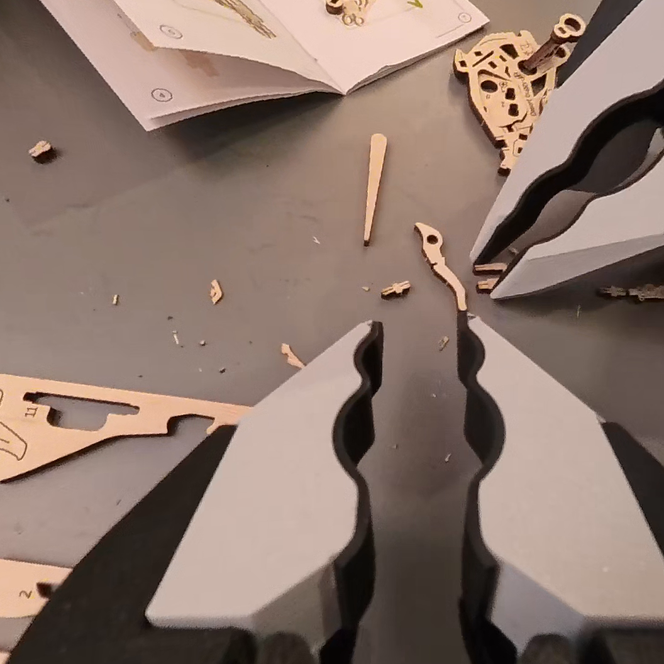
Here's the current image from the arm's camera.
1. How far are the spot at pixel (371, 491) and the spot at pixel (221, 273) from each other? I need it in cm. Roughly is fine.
10 cm
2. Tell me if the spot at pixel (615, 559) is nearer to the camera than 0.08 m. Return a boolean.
true
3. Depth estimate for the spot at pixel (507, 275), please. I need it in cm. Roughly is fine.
18 cm
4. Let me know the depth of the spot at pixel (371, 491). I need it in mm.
162 mm
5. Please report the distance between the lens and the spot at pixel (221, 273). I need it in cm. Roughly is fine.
20 cm
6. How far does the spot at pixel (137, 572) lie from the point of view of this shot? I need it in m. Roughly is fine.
0.07 m
